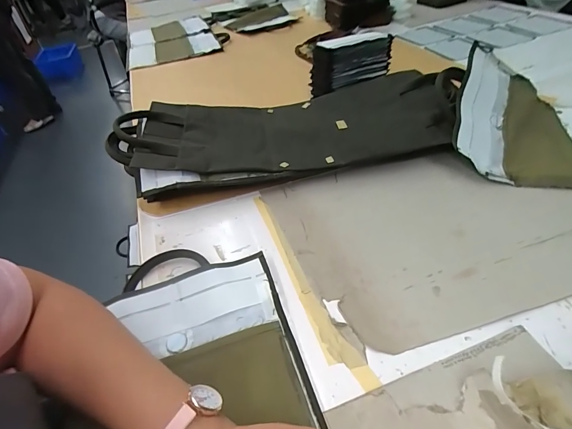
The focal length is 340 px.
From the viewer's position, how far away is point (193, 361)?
338 mm

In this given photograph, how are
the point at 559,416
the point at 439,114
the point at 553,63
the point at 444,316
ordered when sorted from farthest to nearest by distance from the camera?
the point at 553,63, the point at 439,114, the point at 444,316, the point at 559,416

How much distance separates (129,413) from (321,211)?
13.26 inches

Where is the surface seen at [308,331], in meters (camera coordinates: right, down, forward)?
(0.023, 0.123, 0.360)

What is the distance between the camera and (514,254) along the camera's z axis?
0.424 m

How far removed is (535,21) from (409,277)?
106.5 centimetres

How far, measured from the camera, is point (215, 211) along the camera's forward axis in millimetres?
514

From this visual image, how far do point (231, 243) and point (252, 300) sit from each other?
108 mm

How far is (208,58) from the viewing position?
42.59 inches

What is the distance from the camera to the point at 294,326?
36.3 cm

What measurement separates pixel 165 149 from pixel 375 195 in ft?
1.087

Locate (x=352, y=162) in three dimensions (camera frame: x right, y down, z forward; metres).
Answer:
(0.104, -0.081, 0.541)

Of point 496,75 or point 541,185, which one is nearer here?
point 541,185

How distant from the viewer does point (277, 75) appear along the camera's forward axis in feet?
3.283

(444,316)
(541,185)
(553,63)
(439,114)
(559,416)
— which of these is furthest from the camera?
(553,63)

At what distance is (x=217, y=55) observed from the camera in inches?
42.57

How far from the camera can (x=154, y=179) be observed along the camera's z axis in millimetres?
490

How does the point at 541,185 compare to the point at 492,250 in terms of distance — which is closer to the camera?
the point at 492,250

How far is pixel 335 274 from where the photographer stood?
0.413 m

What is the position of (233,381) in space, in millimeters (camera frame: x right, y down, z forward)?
(-50, 160, 323)

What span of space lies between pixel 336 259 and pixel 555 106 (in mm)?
560

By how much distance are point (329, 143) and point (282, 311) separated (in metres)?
0.328

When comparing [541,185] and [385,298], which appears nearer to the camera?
[385,298]
